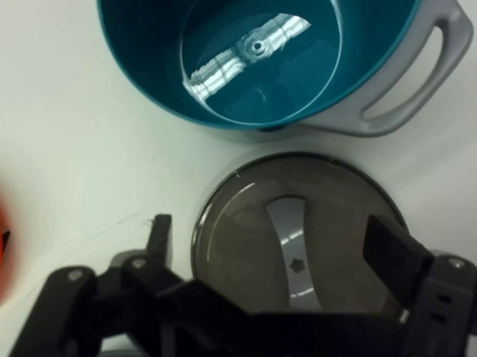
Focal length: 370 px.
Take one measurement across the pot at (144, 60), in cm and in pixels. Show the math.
Physical size ≈ 10.8 cm
Opposite edges: (120, 68), (454, 68)
Size in pixels = 454 − 120 = 334 px
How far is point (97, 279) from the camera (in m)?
0.114
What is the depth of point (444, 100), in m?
0.184
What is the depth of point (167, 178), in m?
0.212
